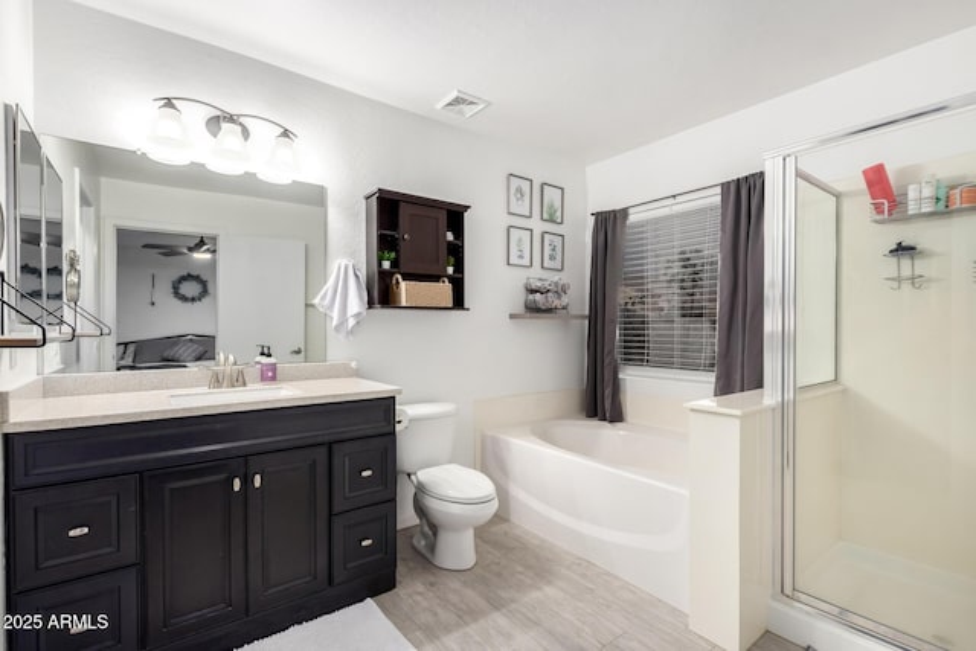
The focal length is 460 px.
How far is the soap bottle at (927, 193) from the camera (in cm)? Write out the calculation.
Edge pixels: (928, 178), (927, 212)
True span ~ 14.7 cm
Span in the image = sqrt((928 - 927)**2 + (212 - 178)**2) = 34 px
Depth = focal length * true span / span in the image = 460 * 14.7 / 34 = 198.9 cm
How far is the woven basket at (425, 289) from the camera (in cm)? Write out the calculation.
Edge pixels: (390, 290), (453, 293)
True span ~ 36.4 cm
Span in the image = sqrt((453 - 390)**2 + (293 - 290)**2) = 63 px
Depth = focal length * true span / span in the image = 460 * 36.4 / 63 = 265.8 cm
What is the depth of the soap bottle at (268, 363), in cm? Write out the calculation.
Edge pixels: (264, 344), (270, 382)
True span ~ 19.0 cm
Span in the image = sqrt((270 - 264)**2 + (382 - 344)**2) = 38 px
Depth = focal length * true span / span in the image = 460 * 19.0 / 38 = 230.0 cm
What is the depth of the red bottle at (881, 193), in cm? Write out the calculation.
Edge pixels: (872, 164), (888, 216)
True span ~ 25.1 cm
Span in the image = sqrt((888 - 872)**2 + (216 - 164)**2) = 54 px
Depth = focal length * true span / span in the image = 460 * 25.1 / 54 = 213.8 cm
